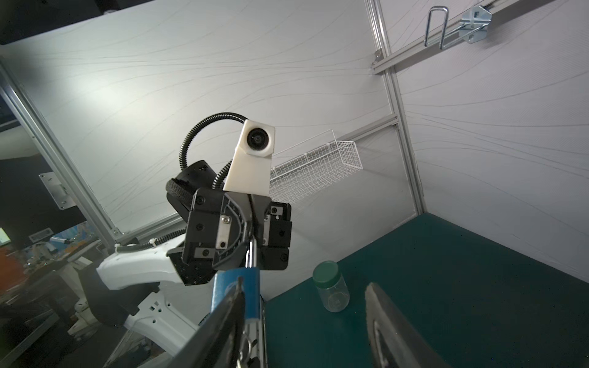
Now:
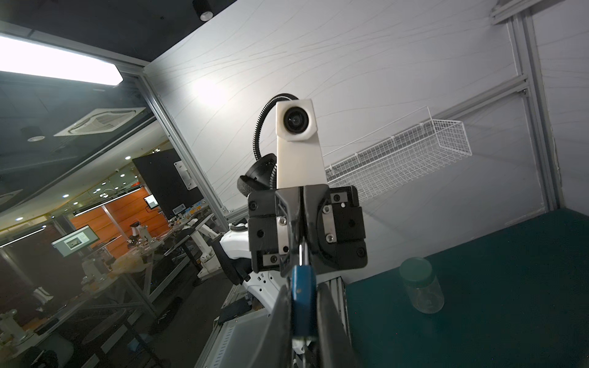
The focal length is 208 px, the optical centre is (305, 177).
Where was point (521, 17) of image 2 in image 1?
[390, 72]
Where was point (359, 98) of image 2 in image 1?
[276, 118]
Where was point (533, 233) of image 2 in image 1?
[409, 233]
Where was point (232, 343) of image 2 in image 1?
out of view
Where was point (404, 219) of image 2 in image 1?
[318, 229]
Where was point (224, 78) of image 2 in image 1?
[126, 78]
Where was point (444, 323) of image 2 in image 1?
[348, 317]
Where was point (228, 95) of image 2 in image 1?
[131, 98]
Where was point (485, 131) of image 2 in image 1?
[374, 153]
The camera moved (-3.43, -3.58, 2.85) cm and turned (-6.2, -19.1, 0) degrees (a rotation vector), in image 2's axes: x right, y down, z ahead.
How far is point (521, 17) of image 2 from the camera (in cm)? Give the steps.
Same point in image 1: (390, 72)
Lens distortion: small, but non-square pixels can throw off triangulation
Depth ≈ 52.5 cm
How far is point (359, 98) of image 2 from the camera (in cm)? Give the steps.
Same point in image 1: (276, 118)
Lens distortion: small
Corrected for the turn = (276, 118) rotated by (6.2, 19.1, 0) degrees = (346, 92)
Shift in x = 346 − 359 = -13 px
Pixels from centre = 346 − 305 = 41 px
Depth = (focal length × move right − pixels from centre × move ahead) ÷ shift = (208 × (-3.43) − 41 × 2.85) ÷ (-13) = (-713.44 − 116.85) ÷ (-13) = -830.29 ÷ (-13) = 63.9 cm
